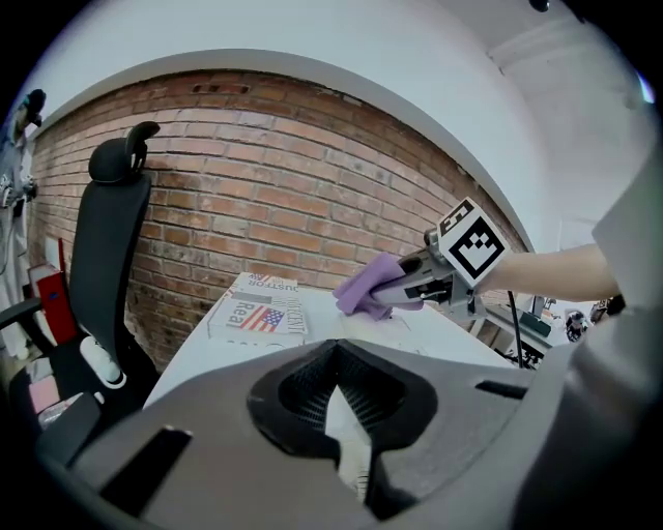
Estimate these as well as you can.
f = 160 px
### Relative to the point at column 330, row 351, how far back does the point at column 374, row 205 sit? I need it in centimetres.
About 43.3 cm.

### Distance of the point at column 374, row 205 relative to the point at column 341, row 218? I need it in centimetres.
About 13.5 cm.

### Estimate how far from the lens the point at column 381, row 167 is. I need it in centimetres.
About 49.9 cm.

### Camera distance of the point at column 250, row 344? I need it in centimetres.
About 23.6 cm.

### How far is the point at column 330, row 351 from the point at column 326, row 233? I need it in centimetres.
About 44.7 cm.

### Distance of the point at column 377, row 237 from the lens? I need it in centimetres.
About 56.5 cm.

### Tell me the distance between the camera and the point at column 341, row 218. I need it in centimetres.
About 51.3 cm.

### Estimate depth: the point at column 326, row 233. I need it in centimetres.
About 51.4 cm.

